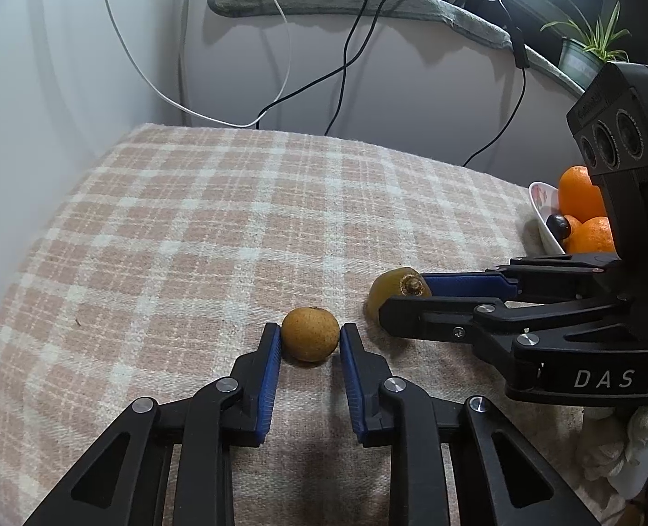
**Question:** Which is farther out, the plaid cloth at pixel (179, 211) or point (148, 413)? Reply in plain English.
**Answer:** It's the plaid cloth at pixel (179, 211).

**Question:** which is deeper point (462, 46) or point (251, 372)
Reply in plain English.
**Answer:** Farther: point (462, 46)

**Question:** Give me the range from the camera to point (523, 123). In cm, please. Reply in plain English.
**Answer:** 36.9 centimetres, roughly.

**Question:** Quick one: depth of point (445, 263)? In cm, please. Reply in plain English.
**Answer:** Point (445, 263) sits about 17.7 centimetres away.

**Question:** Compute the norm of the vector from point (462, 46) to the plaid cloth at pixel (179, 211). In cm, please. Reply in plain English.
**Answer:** The distance is about 43.0 centimetres.

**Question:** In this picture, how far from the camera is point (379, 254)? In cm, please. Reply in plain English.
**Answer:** It's roughly 17.1 centimetres from the lens.

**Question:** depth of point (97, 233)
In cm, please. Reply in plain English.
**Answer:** Around 13.9 centimetres.

